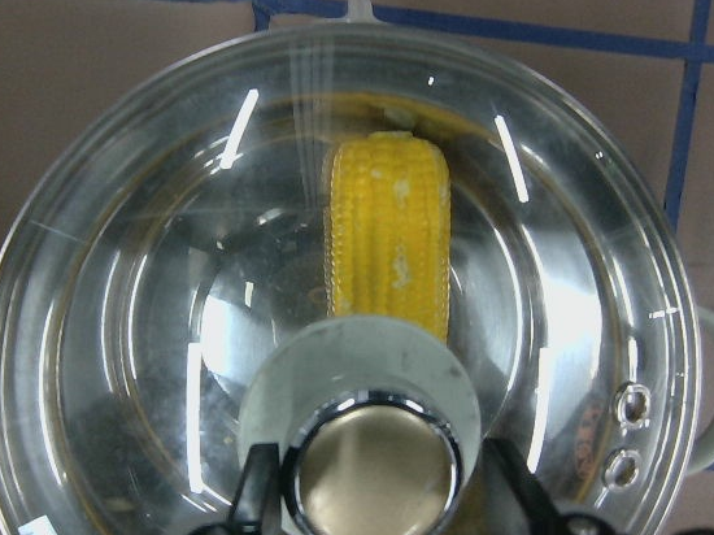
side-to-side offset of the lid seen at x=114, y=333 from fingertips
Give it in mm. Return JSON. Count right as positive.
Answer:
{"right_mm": -98}
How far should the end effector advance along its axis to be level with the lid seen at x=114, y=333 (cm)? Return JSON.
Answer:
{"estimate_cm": 7.6}
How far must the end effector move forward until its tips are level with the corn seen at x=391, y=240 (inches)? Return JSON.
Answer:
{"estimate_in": 3.3}
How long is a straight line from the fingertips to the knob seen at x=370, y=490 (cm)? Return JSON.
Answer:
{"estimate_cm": 1.1}
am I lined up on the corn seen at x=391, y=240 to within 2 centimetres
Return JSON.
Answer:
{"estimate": false}
